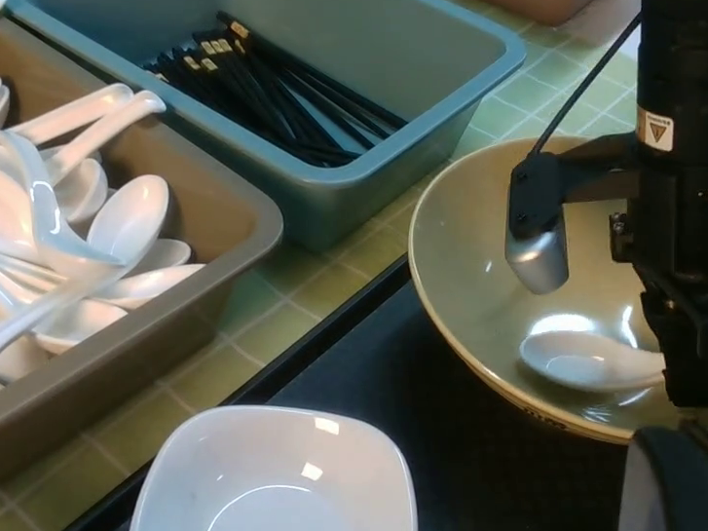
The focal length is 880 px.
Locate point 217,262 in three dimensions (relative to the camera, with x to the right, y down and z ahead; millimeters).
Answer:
(-68, -1, 442)

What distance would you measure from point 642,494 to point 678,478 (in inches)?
0.40

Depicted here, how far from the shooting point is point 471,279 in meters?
0.512

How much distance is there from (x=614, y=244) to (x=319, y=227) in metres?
0.187

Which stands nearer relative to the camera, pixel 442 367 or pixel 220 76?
pixel 442 367

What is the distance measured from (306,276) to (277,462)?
5.94 inches

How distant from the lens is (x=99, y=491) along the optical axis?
0.438 metres

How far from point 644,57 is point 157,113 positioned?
0.305 metres

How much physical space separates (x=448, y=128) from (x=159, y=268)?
212mm

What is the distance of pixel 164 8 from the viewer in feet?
2.446

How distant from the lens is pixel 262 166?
519 mm

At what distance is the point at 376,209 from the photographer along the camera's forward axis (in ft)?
1.952

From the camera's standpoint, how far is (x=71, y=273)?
46.3 cm

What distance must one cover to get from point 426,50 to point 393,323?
0.256 meters

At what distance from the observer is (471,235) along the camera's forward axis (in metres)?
0.520

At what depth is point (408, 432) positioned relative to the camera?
1.536ft

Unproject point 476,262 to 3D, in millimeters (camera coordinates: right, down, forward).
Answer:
(73, -2, 518)

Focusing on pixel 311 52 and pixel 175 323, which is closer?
pixel 175 323

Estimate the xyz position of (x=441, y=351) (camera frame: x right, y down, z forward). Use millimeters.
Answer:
(51, 50, 512)

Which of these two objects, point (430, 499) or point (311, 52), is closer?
point (430, 499)

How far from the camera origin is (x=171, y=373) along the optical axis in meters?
0.494
